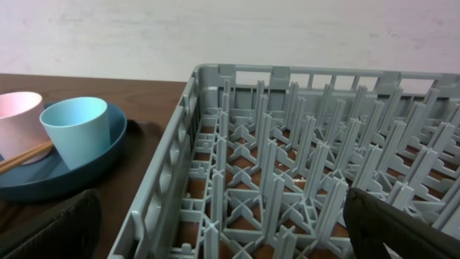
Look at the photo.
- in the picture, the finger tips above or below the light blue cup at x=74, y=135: below
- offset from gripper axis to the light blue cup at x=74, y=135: 165 millimeters to the left, then 65 millimeters down
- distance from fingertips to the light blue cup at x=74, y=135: 252 millimeters
